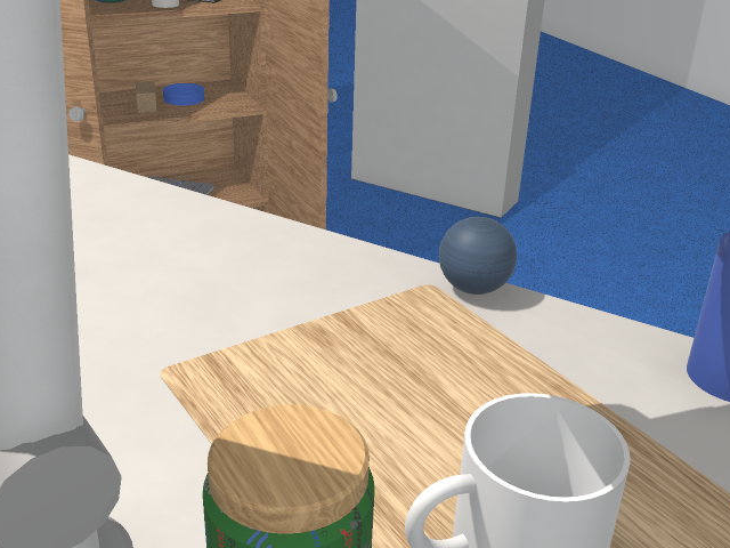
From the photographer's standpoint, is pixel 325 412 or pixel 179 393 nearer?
pixel 325 412

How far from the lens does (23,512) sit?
0.371m

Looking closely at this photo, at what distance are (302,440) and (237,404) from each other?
22.1 centimetres

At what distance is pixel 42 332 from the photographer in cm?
35.2

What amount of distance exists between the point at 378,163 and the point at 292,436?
7.898ft

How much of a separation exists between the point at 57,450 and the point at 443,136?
7.590 ft

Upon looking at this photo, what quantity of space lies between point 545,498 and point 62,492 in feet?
0.744

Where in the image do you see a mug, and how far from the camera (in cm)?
[533,461], 51.7 cm

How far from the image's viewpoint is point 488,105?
8.144ft

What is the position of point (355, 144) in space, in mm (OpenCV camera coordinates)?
(-31, -418, 2773)

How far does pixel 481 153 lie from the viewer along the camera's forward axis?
2557 mm

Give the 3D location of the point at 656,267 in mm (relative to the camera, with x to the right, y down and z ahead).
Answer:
(805, -17, 2372)

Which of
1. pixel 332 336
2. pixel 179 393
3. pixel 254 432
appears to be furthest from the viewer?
pixel 332 336

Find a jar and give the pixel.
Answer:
(289,482)

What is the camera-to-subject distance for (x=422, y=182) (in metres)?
2.703

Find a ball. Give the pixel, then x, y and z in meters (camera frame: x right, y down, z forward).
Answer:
(477,255), at (0.092, -0.015, 0.705)

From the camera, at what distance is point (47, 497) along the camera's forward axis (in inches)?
14.78

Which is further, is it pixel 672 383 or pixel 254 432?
pixel 672 383

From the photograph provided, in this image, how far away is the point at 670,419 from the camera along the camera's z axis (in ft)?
1.984

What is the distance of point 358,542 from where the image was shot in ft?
1.244
